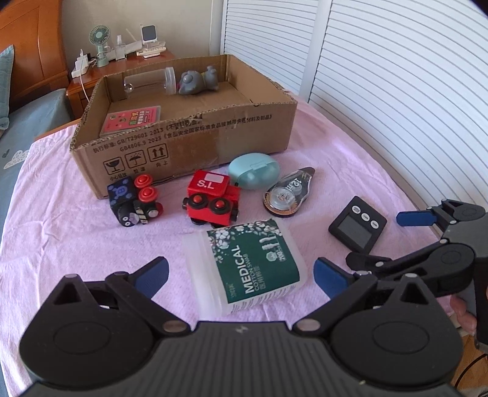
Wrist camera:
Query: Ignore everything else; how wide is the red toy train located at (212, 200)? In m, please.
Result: Roughly 0.047 m.
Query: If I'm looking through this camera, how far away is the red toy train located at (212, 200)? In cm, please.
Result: The red toy train located at (212, 200) sits about 20.5 cm away.
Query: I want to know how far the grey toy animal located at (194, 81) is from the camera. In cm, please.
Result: Roughly 34.0 cm from the viewpoint.
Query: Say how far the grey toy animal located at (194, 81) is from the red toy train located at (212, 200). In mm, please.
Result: 250 mm or so.
